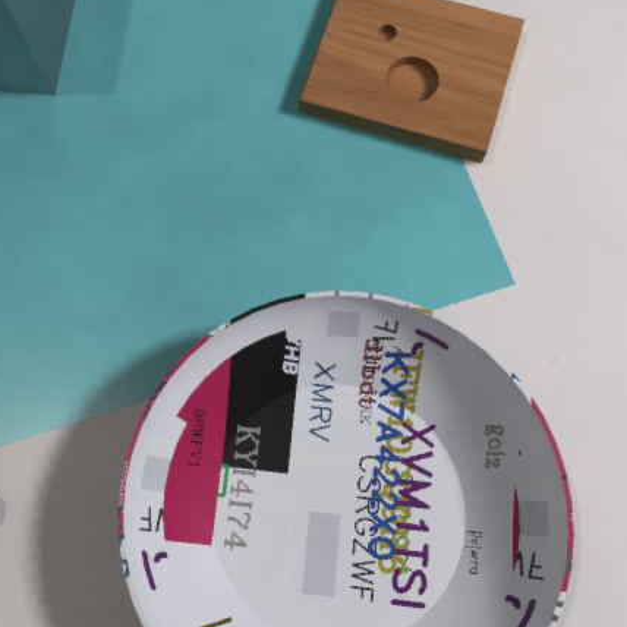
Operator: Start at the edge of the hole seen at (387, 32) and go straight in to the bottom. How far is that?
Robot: ~0.4cm
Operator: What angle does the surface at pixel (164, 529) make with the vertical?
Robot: ~45°
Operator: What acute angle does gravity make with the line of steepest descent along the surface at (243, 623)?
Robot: ~53°
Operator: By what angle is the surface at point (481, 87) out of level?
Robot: ~0°
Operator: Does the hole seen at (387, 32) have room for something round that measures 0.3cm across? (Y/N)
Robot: Y
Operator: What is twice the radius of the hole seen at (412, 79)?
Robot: ~2.0cm
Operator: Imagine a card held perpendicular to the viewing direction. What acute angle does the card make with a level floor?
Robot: ~15°
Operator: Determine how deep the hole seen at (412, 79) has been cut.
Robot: ~0.5cm
